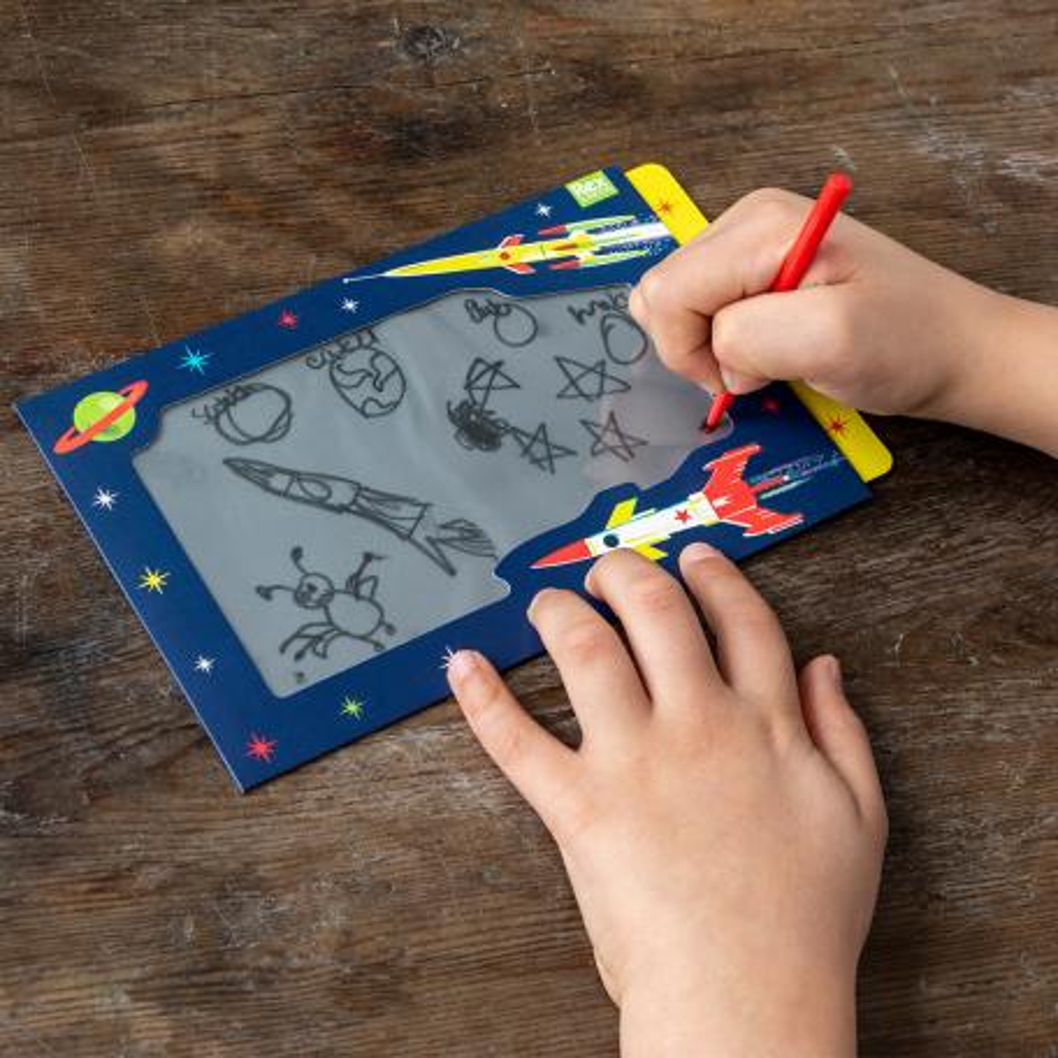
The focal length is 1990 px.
Width of the magic slate drawing board please. No need to be exact.
=> 128mm.
How wide is the red stylus pencil where the fingers would close on it? No need to be exact.
=> 7mm.
Bigger in real life: the magic slate drawing board or the red stylus pencil?
=> The magic slate drawing board.
Work out how far the red stylus pencil near [796, 263] is from the magic slate drawing board near [423, 465]. No need to be exact.
=> 130mm.
